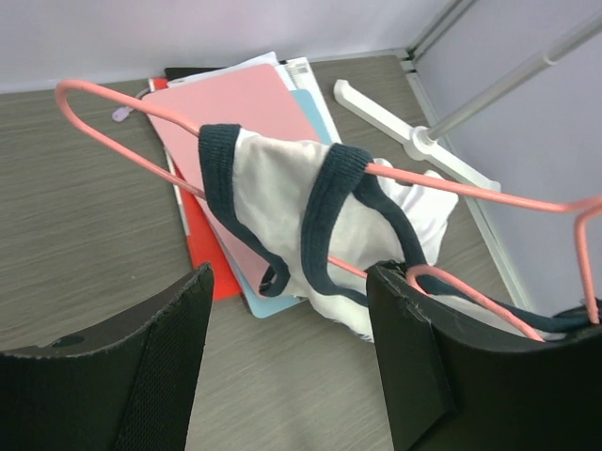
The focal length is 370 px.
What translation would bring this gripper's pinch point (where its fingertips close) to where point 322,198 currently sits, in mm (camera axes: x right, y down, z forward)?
(12, -31, 14)

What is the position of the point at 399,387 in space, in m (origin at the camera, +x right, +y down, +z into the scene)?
(0.028, 0.047, 0.107)

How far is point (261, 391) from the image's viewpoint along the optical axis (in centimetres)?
45.8

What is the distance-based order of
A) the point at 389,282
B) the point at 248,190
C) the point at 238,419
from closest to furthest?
the point at 389,282, the point at 248,190, the point at 238,419

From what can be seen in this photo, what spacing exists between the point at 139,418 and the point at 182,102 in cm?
49.3

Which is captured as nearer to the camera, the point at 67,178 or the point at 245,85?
the point at 67,178

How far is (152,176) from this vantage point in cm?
48.4

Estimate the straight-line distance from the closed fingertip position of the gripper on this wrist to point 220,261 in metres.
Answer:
0.336

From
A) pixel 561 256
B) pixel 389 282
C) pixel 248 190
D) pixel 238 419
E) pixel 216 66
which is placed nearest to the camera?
pixel 389 282

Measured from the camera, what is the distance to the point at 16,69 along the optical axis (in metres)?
0.432

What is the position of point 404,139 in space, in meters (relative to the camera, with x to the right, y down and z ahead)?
(0.183, -0.157, 0.656)

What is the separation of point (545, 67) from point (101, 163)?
0.569 m

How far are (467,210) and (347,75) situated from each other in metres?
0.336

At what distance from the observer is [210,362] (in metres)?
0.446

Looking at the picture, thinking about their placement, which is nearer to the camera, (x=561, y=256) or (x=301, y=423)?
(x=301, y=423)

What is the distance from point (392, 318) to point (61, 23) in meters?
0.479

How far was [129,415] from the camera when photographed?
7.4 cm

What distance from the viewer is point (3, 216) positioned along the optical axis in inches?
16.07

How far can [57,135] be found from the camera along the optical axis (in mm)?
454

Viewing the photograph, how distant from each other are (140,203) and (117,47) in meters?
0.199

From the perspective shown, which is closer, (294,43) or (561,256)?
(294,43)

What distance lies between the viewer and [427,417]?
8.5cm

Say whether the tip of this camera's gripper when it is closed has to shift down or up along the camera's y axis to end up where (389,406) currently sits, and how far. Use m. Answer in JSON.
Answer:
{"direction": "down", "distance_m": 0.039}

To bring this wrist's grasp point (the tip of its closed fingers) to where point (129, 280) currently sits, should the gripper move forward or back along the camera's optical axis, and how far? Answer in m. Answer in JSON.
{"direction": "forward", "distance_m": 0.289}

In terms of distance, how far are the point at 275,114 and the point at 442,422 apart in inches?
20.96

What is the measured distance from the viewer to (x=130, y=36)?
1.490 ft

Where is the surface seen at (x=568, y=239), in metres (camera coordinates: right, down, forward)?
(0.474, 0.021, 0.649)
